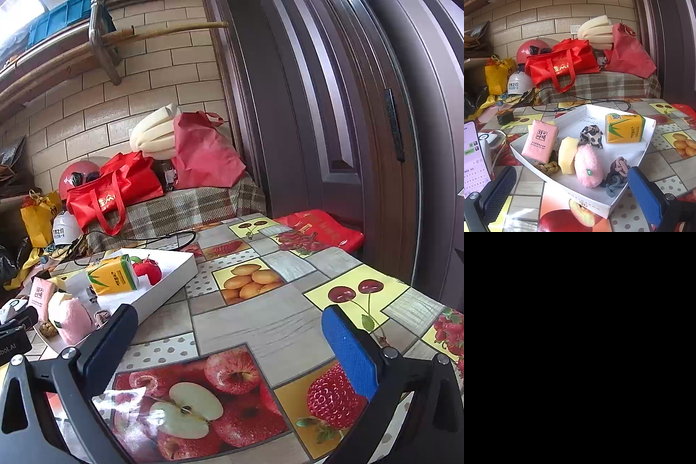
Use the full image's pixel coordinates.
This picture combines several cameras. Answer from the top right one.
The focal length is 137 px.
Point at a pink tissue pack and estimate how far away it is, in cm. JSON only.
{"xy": [540, 142], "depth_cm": 23.9}
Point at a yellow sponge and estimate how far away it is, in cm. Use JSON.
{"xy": [567, 155], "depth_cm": 21.7}
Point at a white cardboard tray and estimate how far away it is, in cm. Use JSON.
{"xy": [589, 202], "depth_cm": 16.0}
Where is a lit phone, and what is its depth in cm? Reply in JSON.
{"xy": [467, 157], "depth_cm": 19.9}
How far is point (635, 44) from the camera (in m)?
0.604
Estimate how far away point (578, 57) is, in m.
0.638
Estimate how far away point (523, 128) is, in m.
0.444
